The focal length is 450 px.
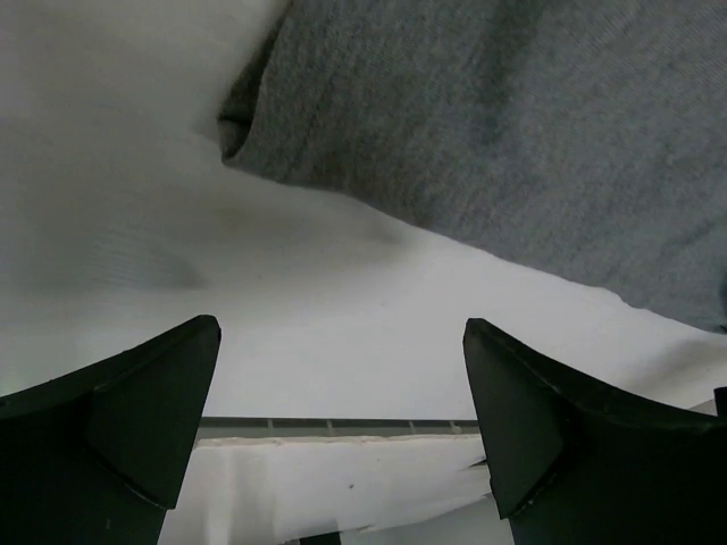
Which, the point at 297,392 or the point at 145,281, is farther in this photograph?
the point at 297,392

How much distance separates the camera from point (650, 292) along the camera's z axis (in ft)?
0.840

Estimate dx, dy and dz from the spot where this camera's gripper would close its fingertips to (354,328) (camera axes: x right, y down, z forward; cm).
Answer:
(0.5, 0.9, 6.9)

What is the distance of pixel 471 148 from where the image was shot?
13.4 centimetres

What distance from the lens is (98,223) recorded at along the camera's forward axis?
129 millimetres

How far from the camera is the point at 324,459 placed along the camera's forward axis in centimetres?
38.6

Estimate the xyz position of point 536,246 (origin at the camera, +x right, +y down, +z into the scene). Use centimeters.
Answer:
(7.5, -1.2, 18.2)

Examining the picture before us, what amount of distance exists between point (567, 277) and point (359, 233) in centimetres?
11.6

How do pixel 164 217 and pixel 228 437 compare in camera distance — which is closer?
pixel 164 217

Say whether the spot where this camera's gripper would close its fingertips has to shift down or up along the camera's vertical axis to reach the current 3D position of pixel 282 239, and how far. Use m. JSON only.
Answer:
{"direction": "up", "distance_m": 0.030}

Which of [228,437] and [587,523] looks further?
[228,437]

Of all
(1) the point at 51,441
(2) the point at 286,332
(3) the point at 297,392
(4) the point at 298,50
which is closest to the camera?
(1) the point at 51,441

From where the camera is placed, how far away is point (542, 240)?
18.0cm

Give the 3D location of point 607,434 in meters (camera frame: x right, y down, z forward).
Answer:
(0.037, 0.023, 0.064)

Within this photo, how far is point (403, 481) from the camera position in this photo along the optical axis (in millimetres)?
579

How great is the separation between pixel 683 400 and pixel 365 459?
1.591 feet

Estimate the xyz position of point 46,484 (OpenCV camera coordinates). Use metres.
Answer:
(-0.049, 0.033, 0.069)

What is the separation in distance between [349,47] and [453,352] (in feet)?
0.683

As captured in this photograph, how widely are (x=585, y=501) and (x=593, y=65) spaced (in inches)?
4.45

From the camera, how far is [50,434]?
0.230ft

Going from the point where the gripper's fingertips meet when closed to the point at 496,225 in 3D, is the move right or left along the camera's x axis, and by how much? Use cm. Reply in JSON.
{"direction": "right", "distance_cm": 5.7}

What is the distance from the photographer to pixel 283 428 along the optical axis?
0.312m

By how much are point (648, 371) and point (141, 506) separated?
47.3 cm

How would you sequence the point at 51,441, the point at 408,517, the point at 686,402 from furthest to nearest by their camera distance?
the point at 408,517
the point at 686,402
the point at 51,441

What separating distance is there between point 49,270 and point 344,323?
11.9 cm

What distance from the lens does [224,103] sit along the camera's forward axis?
0.356 feet

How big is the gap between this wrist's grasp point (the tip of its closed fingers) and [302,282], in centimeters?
3.4
